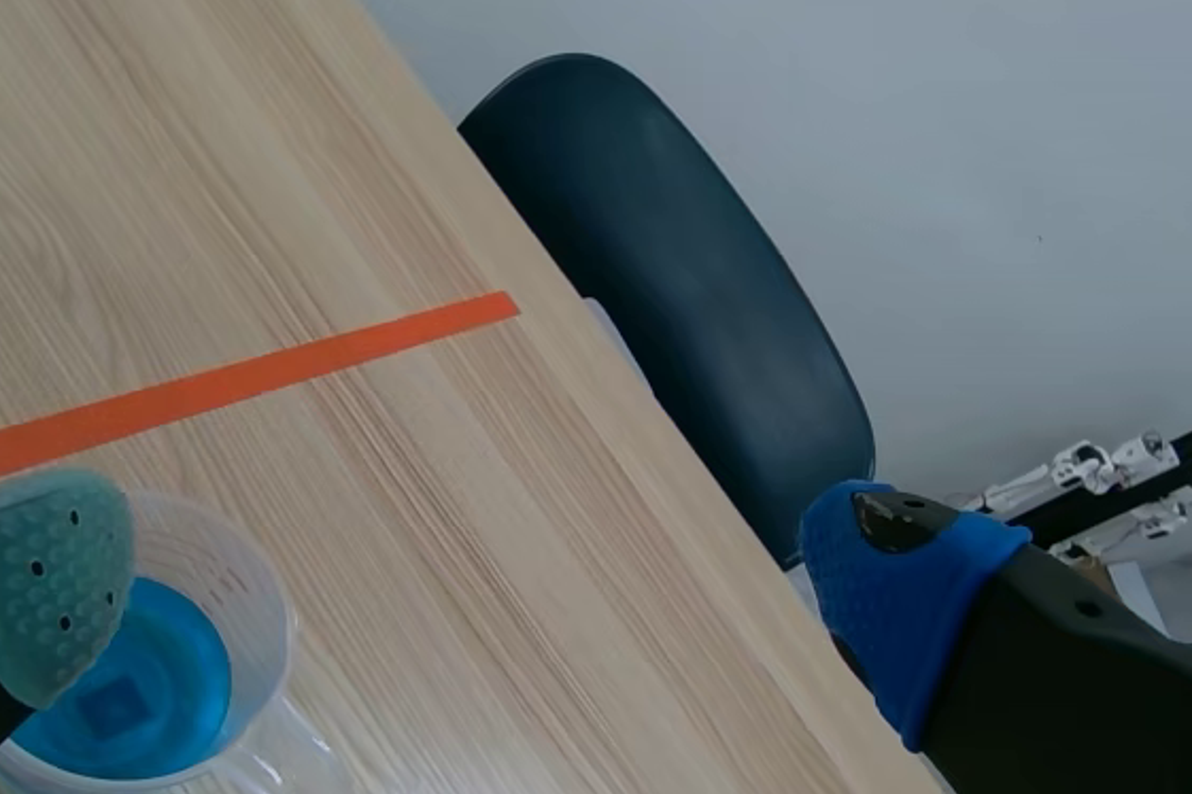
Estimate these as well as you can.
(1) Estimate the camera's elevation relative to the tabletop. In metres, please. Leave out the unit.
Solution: 0.346
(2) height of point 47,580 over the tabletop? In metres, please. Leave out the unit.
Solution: 0.249
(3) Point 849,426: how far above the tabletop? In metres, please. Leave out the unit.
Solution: 0.066
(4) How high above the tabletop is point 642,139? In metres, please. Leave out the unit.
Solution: 0.062
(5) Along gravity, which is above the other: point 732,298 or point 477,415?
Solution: point 732,298
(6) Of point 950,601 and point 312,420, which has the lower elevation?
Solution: point 312,420
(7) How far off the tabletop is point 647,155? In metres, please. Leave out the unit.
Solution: 0.059
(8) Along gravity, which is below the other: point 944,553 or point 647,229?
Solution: point 647,229
